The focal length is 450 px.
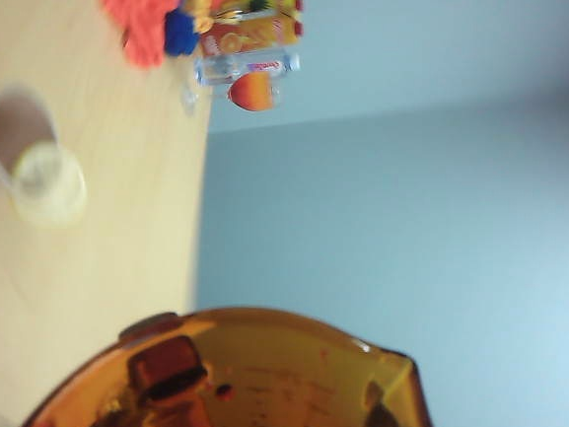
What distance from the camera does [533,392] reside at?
4.820ft

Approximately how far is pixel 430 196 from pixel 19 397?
1898 millimetres

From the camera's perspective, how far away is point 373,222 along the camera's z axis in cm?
201.8

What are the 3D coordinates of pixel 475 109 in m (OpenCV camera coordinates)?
(1.007, -0.545, 2.358)

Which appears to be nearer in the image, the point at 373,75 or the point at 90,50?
the point at 90,50

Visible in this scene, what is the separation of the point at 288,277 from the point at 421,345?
0.597 metres

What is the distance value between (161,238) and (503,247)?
1.548 meters

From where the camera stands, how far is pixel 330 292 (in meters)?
1.833

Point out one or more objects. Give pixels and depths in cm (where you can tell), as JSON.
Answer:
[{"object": "yellow carton", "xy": [254, 23], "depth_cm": 104.0}, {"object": "clear bottle", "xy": [244, 66]}]

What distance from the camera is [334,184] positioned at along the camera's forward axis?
2203mm

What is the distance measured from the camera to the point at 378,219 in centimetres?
202.5

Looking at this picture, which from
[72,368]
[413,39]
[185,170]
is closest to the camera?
[72,368]

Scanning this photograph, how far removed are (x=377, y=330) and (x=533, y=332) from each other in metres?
0.548

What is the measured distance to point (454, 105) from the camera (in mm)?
2411

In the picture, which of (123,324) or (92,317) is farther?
(123,324)

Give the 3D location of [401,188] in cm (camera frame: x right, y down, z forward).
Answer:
(55.6, -11.7, 211.3)

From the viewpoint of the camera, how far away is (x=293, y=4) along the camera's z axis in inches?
41.94

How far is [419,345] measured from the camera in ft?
5.348
